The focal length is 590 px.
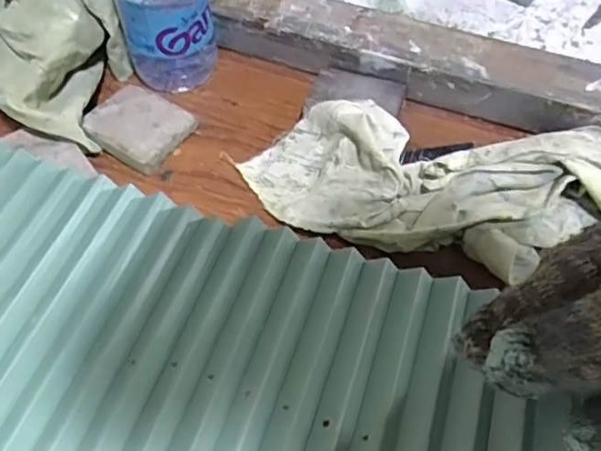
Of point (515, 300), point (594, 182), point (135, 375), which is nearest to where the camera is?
point (515, 300)

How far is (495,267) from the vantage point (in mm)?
370

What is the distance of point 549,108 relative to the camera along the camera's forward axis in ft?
1.41

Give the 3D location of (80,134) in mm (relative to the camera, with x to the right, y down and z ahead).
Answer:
(-158, -65, 423)

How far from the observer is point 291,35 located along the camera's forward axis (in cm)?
48.1

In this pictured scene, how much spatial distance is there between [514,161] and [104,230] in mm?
268

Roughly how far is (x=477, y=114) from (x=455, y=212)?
13.0cm

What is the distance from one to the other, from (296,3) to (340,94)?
0.346ft

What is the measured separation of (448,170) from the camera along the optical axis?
397 millimetres

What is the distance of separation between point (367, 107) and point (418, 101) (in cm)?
6.4

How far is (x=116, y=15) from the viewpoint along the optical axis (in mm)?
449

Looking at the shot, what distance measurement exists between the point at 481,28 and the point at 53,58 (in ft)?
1.19

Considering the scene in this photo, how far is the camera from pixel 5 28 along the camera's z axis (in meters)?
0.43

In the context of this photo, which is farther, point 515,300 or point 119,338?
point 119,338

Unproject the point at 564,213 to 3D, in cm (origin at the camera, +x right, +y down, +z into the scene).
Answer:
(17.8, -0.8, 39.4)

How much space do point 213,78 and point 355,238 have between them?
0.21 m

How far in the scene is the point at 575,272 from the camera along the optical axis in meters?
0.17

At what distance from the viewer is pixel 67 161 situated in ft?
1.38

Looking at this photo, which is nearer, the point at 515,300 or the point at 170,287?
the point at 515,300

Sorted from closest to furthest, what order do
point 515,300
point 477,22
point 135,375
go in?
1. point 515,300
2. point 135,375
3. point 477,22

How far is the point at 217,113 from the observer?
18.73 inches

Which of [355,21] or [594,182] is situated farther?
[355,21]

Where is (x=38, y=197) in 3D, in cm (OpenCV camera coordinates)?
(-11.8, -1.2, 26.6)
